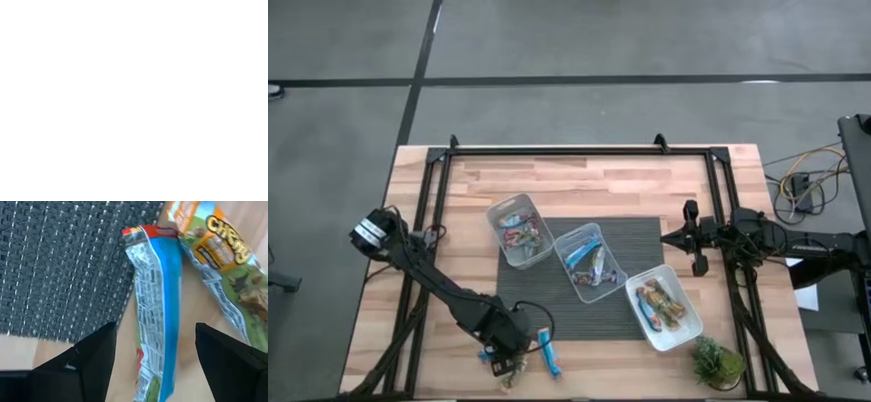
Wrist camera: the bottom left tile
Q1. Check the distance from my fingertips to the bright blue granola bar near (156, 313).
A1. 1.0 cm

